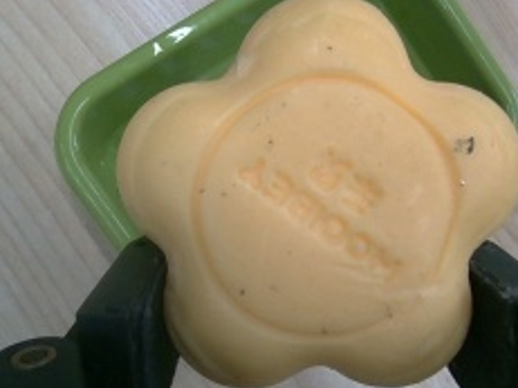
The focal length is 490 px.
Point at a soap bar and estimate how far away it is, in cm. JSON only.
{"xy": [317, 169], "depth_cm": 6.7}
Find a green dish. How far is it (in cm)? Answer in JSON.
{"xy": [189, 54], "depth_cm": 14.1}
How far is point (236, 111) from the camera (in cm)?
6.9
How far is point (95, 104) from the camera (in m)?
0.134
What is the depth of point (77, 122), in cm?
13.2
